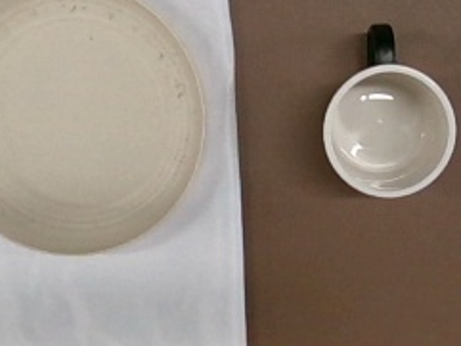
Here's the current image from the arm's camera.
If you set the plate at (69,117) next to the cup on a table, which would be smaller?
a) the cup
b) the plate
a
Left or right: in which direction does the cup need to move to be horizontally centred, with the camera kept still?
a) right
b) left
b
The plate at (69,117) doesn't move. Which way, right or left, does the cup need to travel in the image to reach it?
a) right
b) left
b
